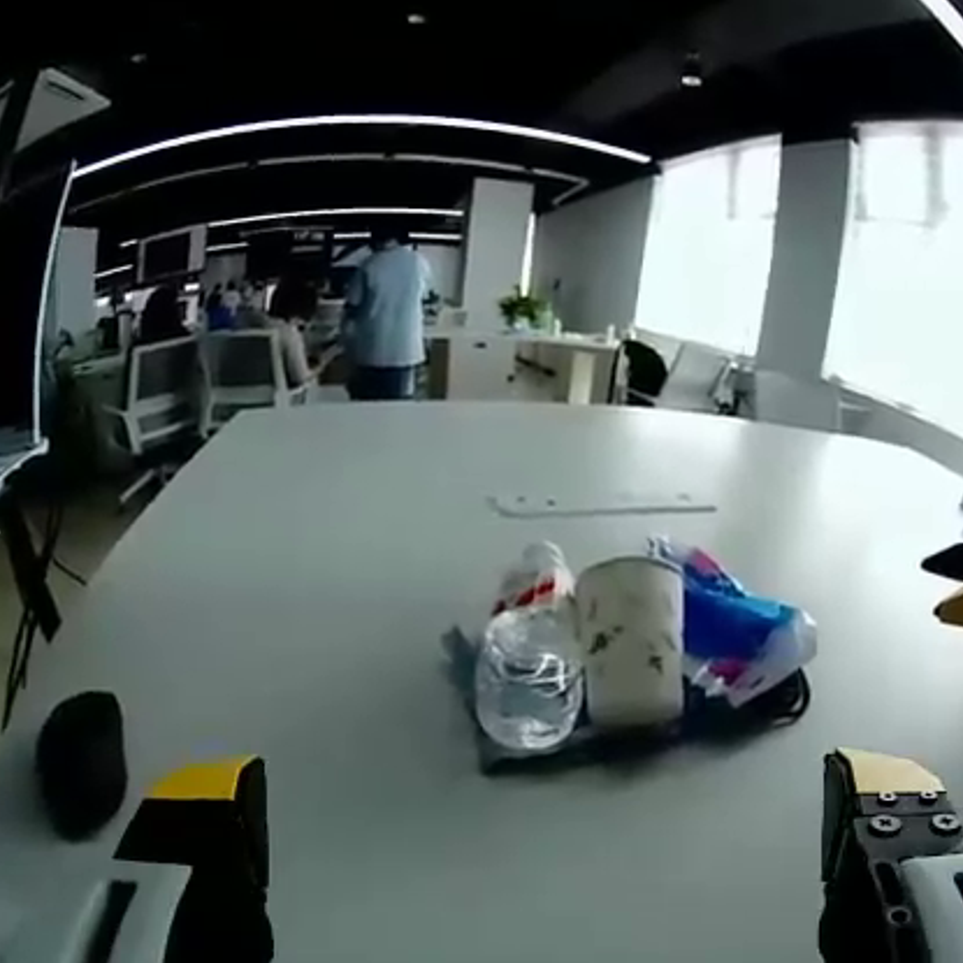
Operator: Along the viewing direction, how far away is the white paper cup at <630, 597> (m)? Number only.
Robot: 0.262
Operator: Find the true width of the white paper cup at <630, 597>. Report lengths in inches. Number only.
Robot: 2.1
